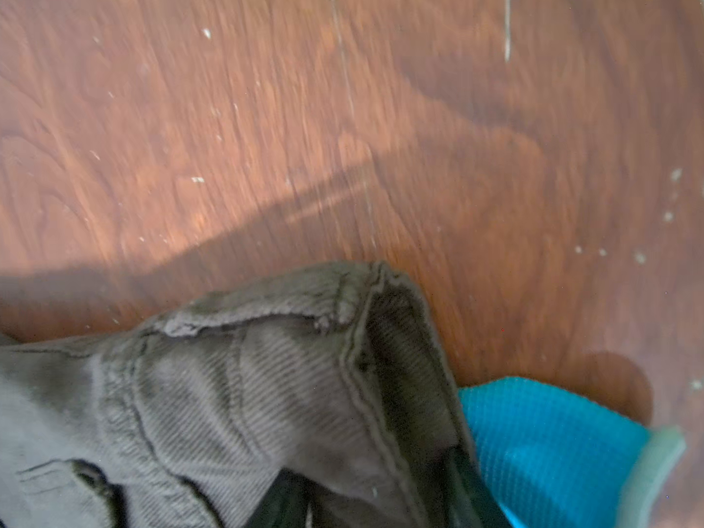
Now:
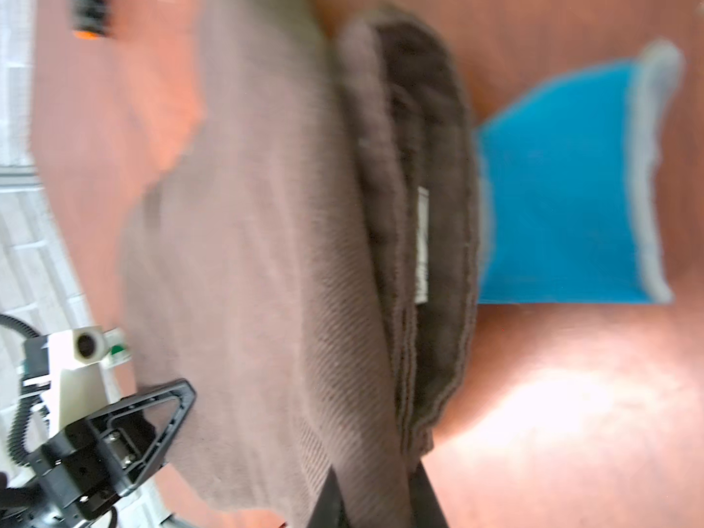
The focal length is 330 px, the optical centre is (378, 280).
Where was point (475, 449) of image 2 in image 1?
out of view
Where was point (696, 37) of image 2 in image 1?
[671, 408]
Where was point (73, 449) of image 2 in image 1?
out of view
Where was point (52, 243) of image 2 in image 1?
out of view
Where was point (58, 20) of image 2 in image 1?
out of view
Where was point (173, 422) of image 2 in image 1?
out of view
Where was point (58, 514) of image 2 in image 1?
out of view
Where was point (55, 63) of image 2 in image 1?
out of view
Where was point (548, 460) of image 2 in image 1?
out of view
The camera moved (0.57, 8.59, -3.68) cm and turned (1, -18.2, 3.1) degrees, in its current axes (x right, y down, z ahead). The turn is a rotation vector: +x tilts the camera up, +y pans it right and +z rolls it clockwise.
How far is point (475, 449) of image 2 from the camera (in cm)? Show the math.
In image 1: out of view, so can't triangulate
Depth by eye ≈ 16.3 cm
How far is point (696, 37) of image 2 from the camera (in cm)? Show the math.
In image 1: (671, 408)
Lens distortion: small, but non-square pixels can throw off triangulation
Depth by eye ≈ 8.8 cm
